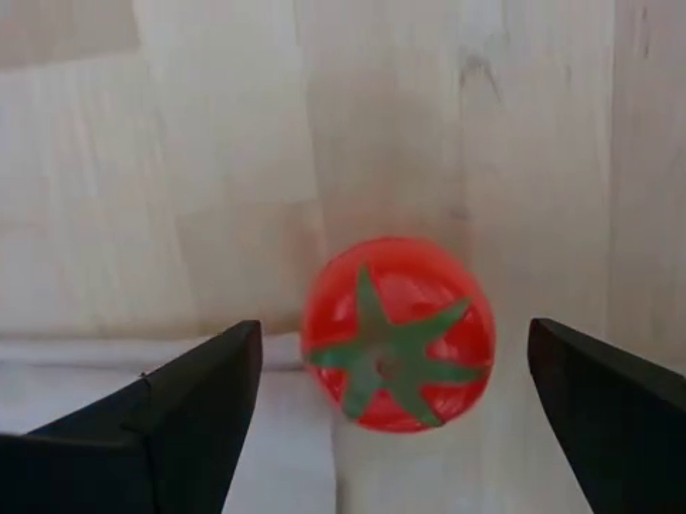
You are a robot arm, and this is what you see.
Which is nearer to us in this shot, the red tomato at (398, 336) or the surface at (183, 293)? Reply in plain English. Checking the red tomato at (398, 336) against the surface at (183, 293), the one with less depth is the red tomato at (398, 336).
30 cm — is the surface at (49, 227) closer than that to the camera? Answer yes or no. Yes
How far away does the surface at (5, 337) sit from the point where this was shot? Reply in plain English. The distance from the camera to the surface at (5, 337) is 15.6 cm.
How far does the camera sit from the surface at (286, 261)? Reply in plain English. The picture puts the surface at (286, 261) at a depth of 15.4 cm.
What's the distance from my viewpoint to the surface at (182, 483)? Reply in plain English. The z-distance from the camera to the surface at (182, 483) is 6.8 cm.
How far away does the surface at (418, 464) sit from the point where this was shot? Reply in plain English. Measured from the camera, the surface at (418, 464) is 17.6 cm away.
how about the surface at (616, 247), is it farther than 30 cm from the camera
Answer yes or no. No
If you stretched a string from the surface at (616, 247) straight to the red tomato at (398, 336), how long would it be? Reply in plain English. In the real scene, the surface at (616, 247) and the red tomato at (398, 336) are separated by 9.2 cm, point to point.
